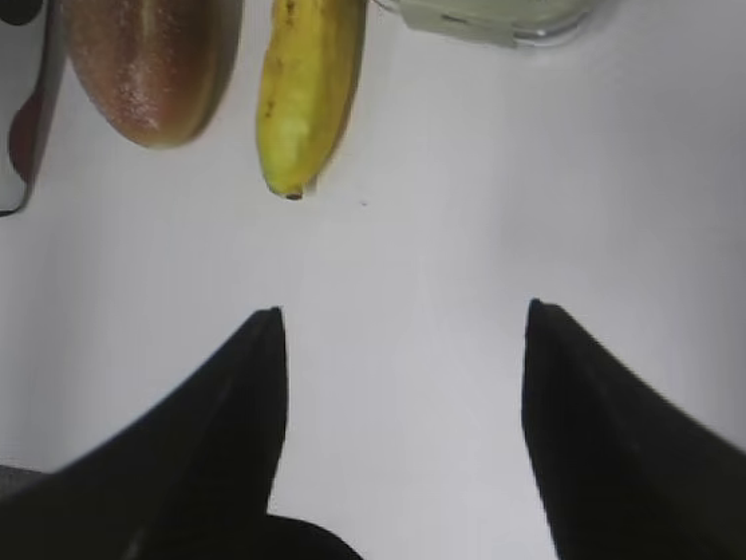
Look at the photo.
Depth of the banana at <312, 63> from the viewer? Answer in a sentence. Answer: I'd say 0.288 meters.
How far laterally do the gripper fingers have to travel to be aligned with the banana at <312, 63>? Tell me briefly. Answer: Should be 0.036 meters to the left.
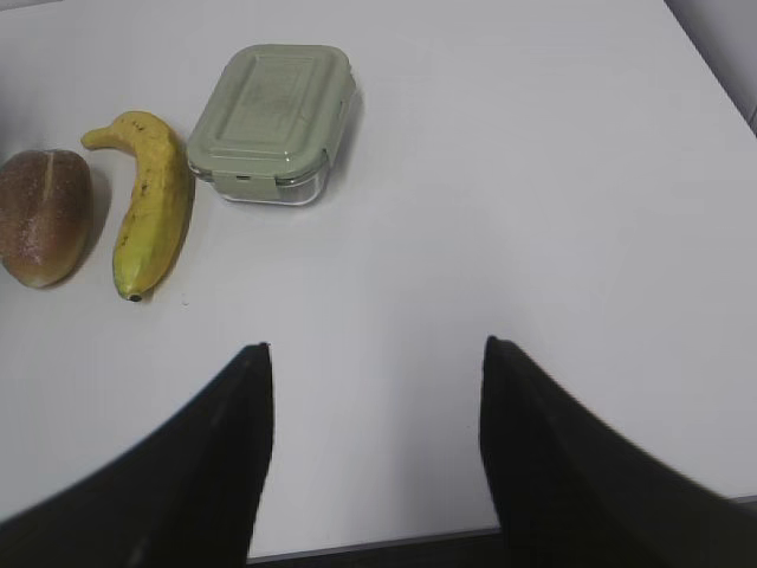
Depth of the bread at <45, 186> from the viewer? Answer in a sentence. Answer: I'd say 0.409 meters.
How far laterally do the gripper fingers have to travel to be aligned with the bread at <45, 186>? Tell me briefly. Answer: Should be 0.225 meters to the left.
